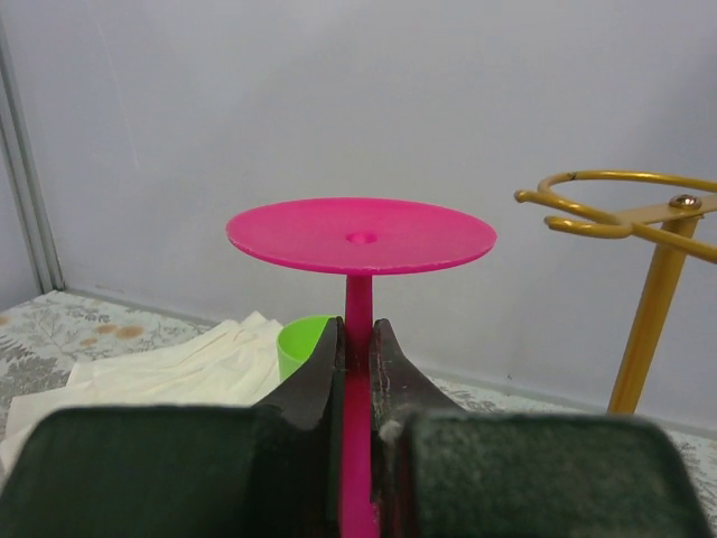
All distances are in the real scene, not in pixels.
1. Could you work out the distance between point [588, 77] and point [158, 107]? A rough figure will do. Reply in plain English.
The distance is about 56 cm.
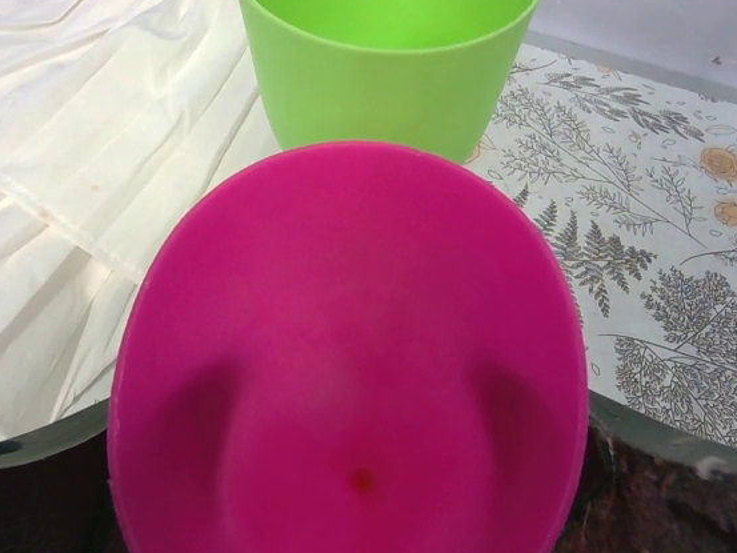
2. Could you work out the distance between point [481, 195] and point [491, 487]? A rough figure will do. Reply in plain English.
The distance is about 5 cm.
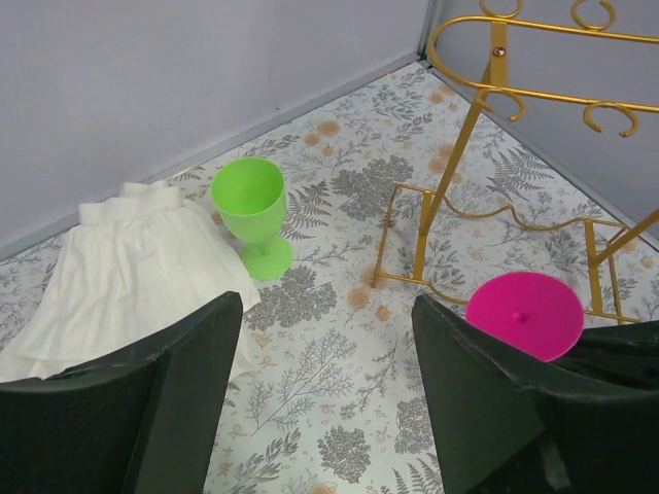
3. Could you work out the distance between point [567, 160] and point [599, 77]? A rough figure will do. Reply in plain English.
The distance is about 14 cm.
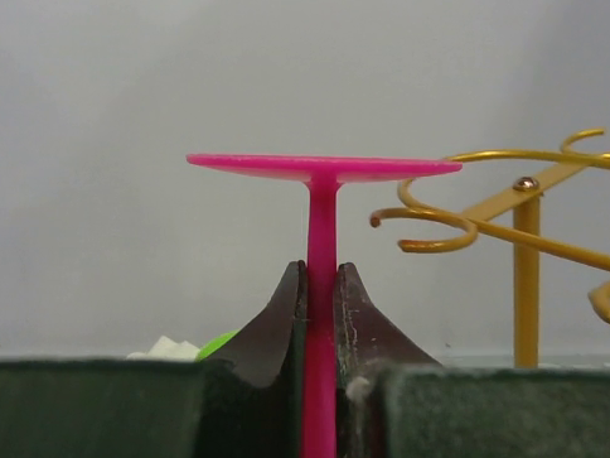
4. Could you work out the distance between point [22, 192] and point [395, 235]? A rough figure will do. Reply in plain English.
The distance is about 49 cm.
